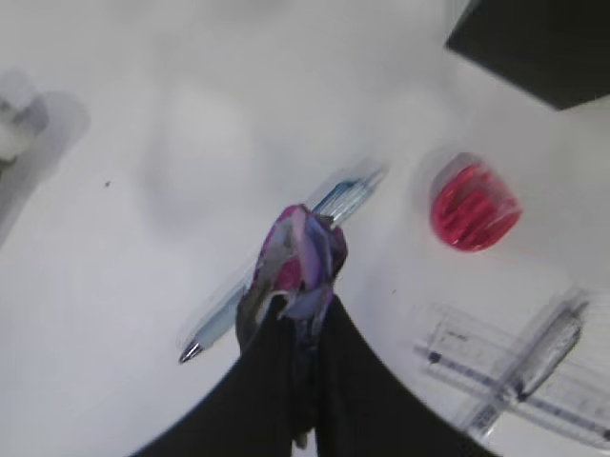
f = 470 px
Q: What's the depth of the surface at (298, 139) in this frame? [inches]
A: 10.1
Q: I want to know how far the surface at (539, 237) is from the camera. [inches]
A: 9.9
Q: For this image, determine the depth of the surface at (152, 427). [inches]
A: 10.7
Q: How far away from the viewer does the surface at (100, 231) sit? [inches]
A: 10.5
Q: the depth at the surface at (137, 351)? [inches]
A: 10.7
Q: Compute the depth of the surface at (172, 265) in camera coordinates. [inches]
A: 10.5
